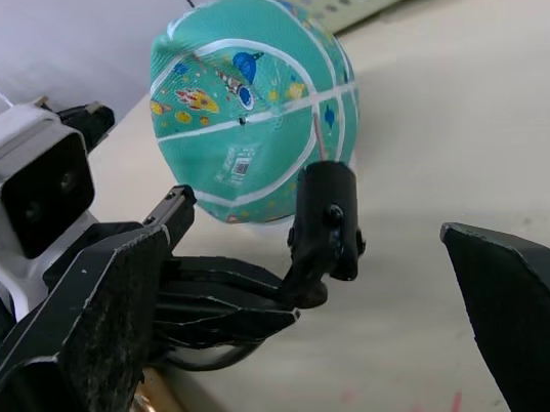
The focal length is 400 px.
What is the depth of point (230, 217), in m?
0.297
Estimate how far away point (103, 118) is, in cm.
18.7
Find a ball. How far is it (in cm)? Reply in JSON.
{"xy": [252, 82], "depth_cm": 24.8}
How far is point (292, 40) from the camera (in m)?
0.245
